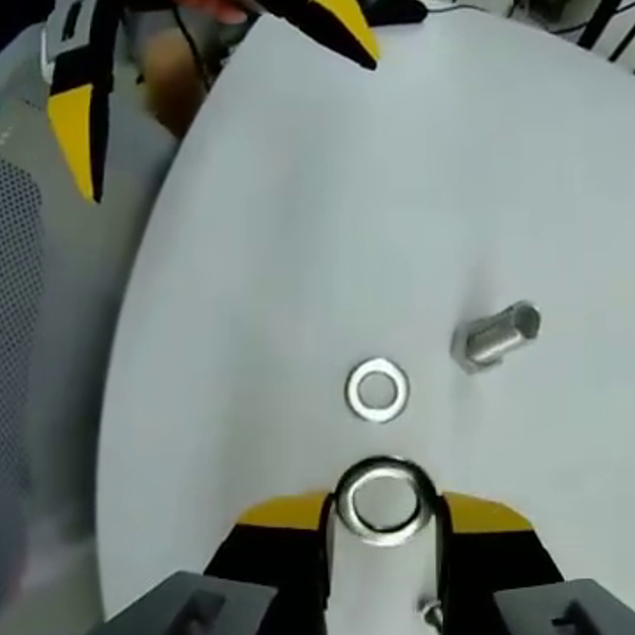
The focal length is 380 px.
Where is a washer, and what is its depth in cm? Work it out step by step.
Location: (376, 367)
Endpoints: (377, 358), (377, 422)
Apparent size = 422 − 358 = 64 px
Actual size ≈ 3.6 cm
Depth = focal length × actual size / apparent size = 380 × 3.6 / 64 = 21.4 cm
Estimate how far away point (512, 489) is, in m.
0.203
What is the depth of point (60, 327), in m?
0.179
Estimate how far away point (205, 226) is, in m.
0.221
